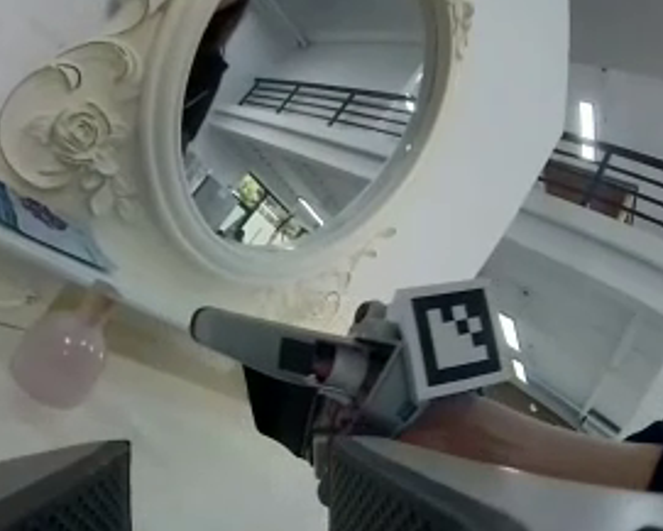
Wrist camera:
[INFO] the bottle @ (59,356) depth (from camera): 24 centimeters
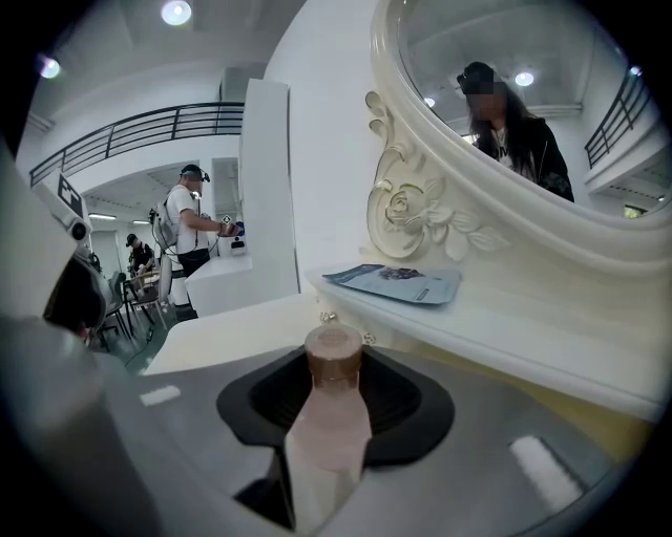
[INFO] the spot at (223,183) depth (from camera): 255 centimeters
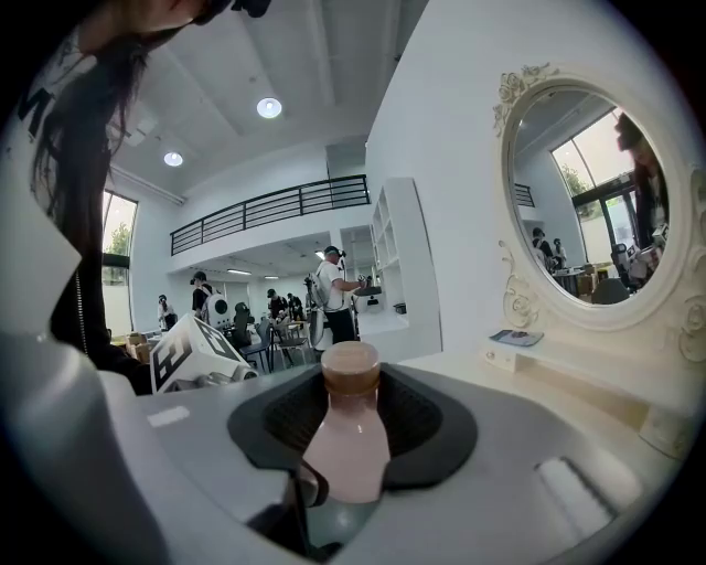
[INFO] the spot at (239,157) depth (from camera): 355 centimeters
